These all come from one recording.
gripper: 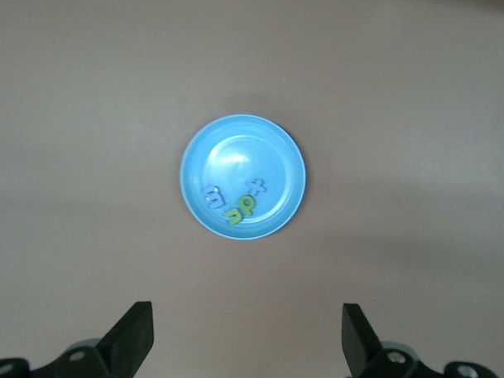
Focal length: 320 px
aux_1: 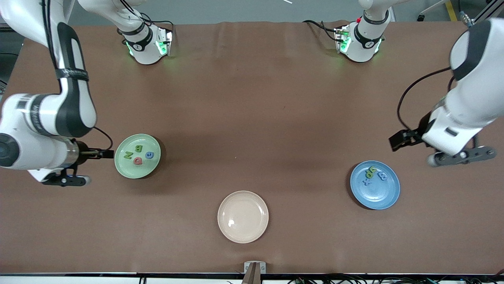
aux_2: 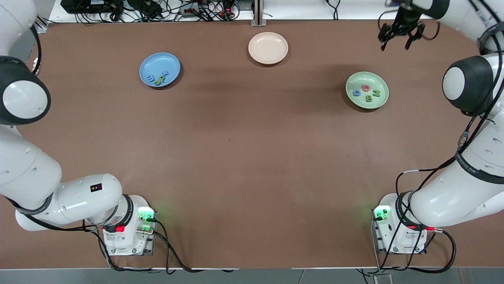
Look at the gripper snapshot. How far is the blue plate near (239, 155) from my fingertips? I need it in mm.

Looks like 389 mm.

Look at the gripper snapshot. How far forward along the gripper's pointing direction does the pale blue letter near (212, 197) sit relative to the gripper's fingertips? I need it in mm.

370 mm ahead.

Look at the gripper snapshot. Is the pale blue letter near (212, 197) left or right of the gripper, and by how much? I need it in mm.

I'd say 81 mm to the left.

